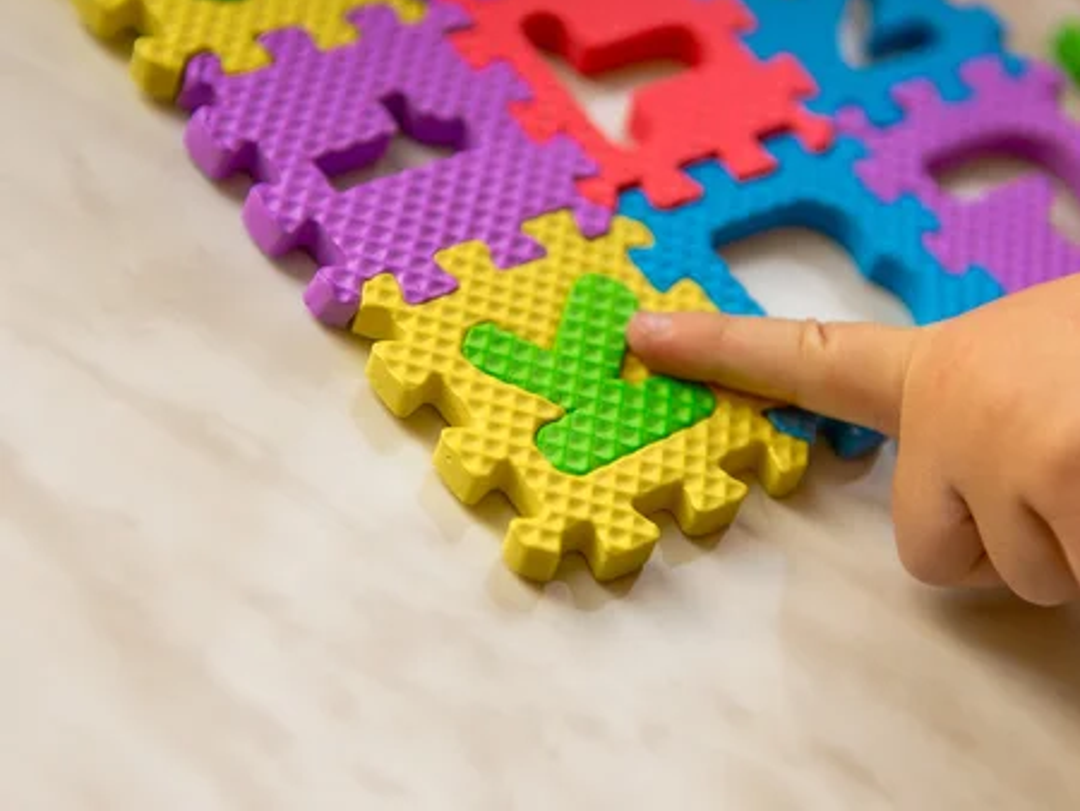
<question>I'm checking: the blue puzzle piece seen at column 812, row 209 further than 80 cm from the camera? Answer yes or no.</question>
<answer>no</answer>
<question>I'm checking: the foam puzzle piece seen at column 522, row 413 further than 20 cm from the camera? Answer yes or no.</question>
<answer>yes</answer>
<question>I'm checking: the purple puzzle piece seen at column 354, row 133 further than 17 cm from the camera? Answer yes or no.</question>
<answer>yes</answer>
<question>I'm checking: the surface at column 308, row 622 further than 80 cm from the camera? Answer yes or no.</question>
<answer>no</answer>
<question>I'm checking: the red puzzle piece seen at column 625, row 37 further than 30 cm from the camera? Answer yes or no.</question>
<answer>yes</answer>
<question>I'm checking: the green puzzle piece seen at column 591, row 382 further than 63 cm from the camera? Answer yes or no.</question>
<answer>no</answer>
